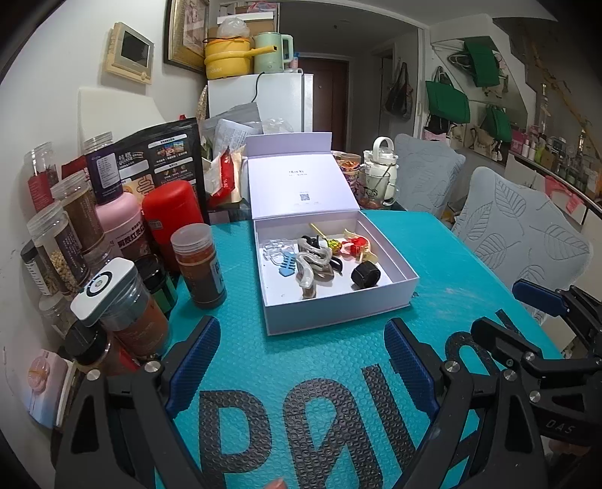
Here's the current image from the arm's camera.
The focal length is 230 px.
1. Camera-to-teal mat near (331, 361) range? Report lengths in m.
~0.26 meters
2. Camera-to-surface at (433, 171) range? Report lengths in m.
~0.76 meters
3. Camera-to-surface at (357, 432) range? Report lengths in m.
~0.19 meters
